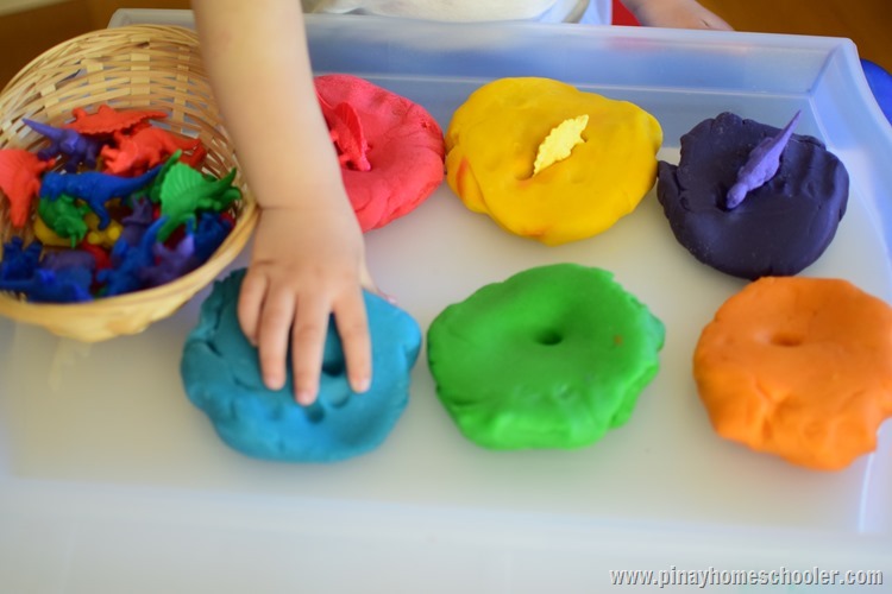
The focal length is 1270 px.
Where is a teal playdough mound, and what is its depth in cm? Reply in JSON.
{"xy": [278, 410], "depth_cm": 53.7}
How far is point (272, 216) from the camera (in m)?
0.56
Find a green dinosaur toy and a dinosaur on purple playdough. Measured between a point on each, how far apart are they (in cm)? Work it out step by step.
Green dinosaur toy: pixel (192, 196), depth ≈ 57.9 cm
Dinosaur on purple playdough: pixel (760, 164), depth ≈ 60.1 cm
Difference across the image ≈ 26.6 cm
Depth difference = 60.1 - 57.9 = 2.2 cm
Total distance = √(difference across the image² + depth difference²) = √(26.6² + 2.2²) = 26.7 cm
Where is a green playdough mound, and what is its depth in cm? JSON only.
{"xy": [544, 359], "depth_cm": 55.0}
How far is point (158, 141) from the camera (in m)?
0.62
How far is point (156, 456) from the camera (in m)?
0.56
